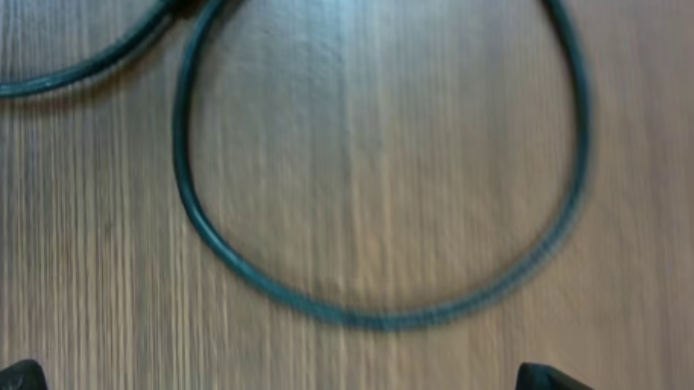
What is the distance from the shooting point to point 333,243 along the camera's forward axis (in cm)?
17.7

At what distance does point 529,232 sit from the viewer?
7.48 inches

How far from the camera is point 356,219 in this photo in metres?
0.18

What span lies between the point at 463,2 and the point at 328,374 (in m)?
0.14

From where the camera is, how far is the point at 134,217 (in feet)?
0.55

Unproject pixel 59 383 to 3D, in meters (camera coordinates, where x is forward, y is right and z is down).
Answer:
(0.159, -0.100, 0.066)

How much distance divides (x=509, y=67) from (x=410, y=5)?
0.04 meters

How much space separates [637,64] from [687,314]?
9.6 cm

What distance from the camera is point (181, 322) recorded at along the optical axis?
0.548 ft

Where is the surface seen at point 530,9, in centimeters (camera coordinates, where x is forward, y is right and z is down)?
(19.5, 6.8, -6.9)

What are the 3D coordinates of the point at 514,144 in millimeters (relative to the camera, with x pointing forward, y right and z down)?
(191, 61, -18)

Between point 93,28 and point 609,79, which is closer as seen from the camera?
point 93,28

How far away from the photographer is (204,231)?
168mm

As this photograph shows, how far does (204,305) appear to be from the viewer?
0.553ft

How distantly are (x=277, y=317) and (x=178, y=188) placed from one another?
5.8 centimetres

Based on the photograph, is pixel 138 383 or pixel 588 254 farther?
pixel 588 254

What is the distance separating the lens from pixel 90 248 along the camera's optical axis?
163 millimetres

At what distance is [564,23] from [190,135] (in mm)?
145

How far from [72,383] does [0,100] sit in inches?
4.05

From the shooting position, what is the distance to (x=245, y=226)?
17.3cm

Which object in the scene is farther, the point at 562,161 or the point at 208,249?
the point at 562,161
